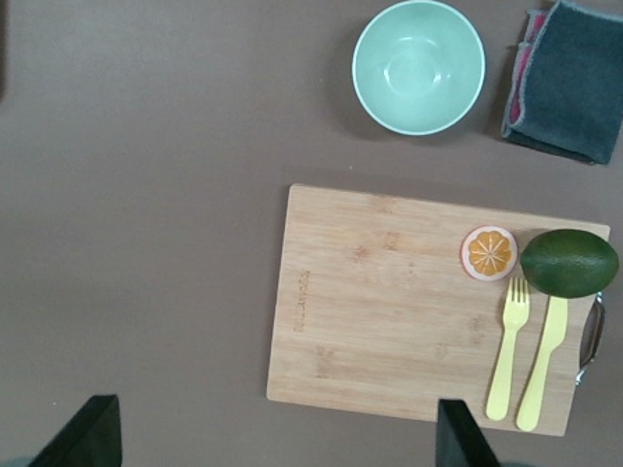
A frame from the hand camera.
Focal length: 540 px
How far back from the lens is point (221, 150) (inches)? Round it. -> 22 inches
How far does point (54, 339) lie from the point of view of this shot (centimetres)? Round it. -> 61 centimetres
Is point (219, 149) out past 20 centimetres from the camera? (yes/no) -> Yes
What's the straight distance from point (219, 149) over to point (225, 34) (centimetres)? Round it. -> 12 centimetres
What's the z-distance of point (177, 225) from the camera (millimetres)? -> 575 millimetres
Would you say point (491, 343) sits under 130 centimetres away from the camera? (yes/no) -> Yes
